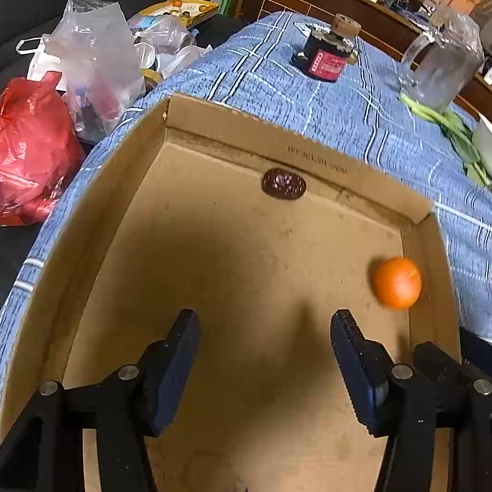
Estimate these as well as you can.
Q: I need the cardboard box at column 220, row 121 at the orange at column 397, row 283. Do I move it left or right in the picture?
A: Right
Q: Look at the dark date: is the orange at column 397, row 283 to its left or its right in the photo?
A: Right
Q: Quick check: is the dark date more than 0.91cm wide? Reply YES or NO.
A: YES
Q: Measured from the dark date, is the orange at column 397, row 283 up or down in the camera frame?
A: Down
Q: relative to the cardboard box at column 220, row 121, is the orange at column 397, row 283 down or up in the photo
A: Down
